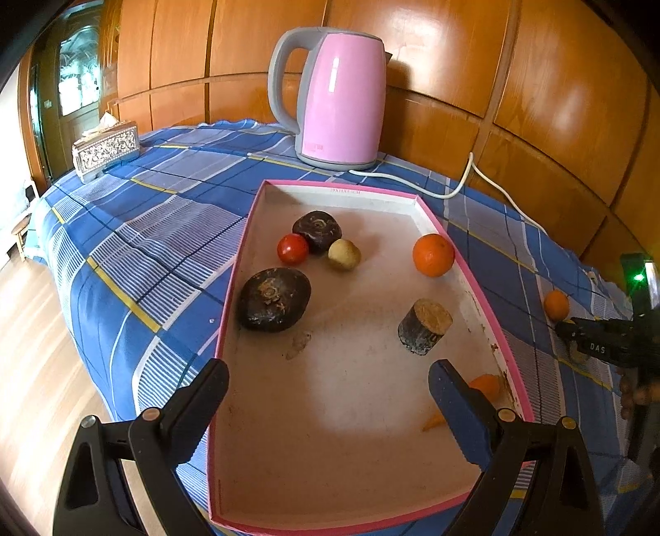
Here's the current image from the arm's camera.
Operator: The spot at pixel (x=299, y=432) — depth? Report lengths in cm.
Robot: 12.4 cm
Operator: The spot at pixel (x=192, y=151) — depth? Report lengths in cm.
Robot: 42.0 cm
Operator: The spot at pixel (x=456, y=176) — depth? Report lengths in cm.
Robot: 46.6 cm
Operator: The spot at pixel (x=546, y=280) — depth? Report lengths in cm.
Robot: 28.6 cm
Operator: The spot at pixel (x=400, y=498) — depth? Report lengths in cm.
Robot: 10.1 cm
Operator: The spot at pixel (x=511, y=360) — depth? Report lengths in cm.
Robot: 14.1 cm
